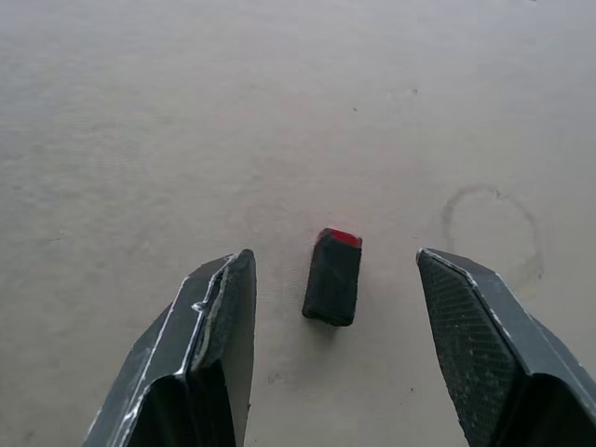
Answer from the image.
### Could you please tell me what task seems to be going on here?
The gripper seems to be getting ready to pick up a small item from the surface, with its jaws open on either side of it.

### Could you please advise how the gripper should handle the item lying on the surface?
Please center the jaws around it and close them gently on its long sides before lifting.

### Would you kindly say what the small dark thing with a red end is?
It looks like a small black block with a red patch at one end, though exactly what it is isn't clear.

### What's the depth to the spot located at column 332, row 277? Use a full sentence.
In camera coordinates, the spot located at column 332, row 277 has a depth of 0.122 metres.

